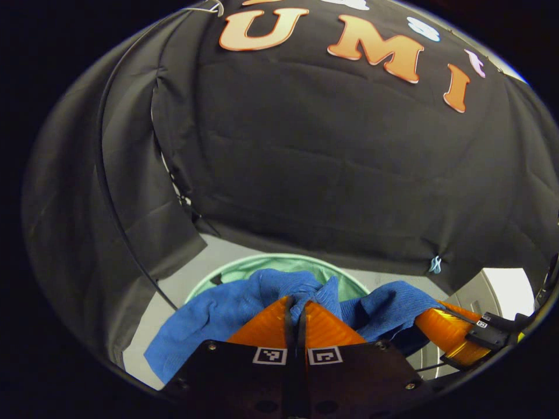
- lens-to-round green hamper at [240, 267] distance: 332 mm
- point [271, 243] depth value: 991 mm
- distant one of point [205, 272], point [243, 94]: point [205, 272]
